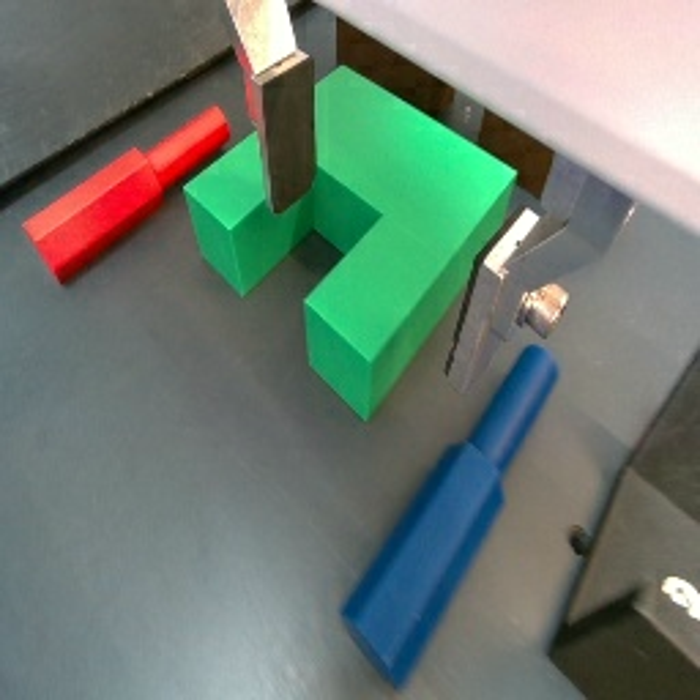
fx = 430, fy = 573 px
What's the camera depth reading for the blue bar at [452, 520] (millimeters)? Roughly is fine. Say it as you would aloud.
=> one hundred twenty-four millimetres
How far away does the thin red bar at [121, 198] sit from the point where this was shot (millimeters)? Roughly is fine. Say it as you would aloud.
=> one hundred ninety-four millimetres
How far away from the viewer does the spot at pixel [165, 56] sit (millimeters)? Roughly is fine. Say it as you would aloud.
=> two hundred forty-eight millimetres
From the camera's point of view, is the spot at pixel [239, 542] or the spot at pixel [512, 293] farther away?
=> the spot at pixel [239, 542]
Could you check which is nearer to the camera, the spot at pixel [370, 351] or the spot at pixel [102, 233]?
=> the spot at pixel [370, 351]
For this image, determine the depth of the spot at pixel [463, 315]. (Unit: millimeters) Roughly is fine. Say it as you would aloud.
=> one hundred nineteen millimetres
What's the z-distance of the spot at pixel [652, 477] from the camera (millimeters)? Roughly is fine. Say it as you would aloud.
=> one hundred forty-four millimetres
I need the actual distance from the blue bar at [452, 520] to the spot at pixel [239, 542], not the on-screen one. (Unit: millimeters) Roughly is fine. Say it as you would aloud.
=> sixty-nine millimetres
